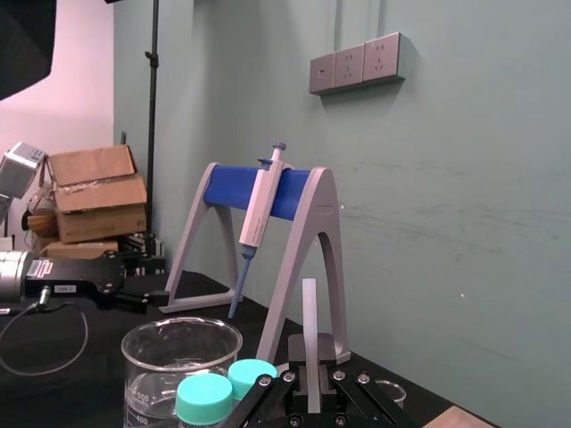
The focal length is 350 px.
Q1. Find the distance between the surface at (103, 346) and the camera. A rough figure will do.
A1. It's roughly 0.49 meters from the lens.

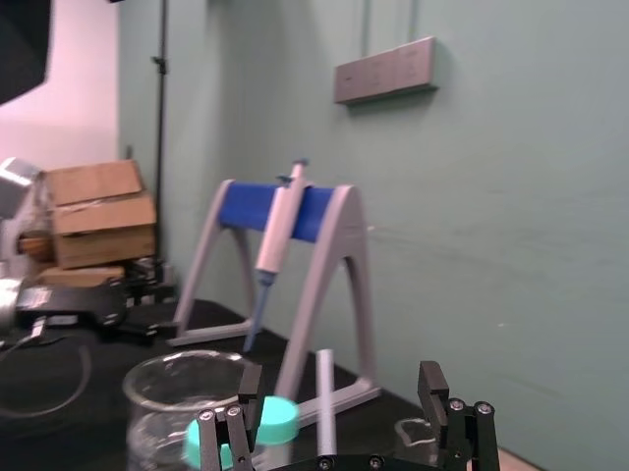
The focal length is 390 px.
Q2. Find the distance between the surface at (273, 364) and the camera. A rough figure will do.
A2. It's roughly 0.58 meters from the lens.

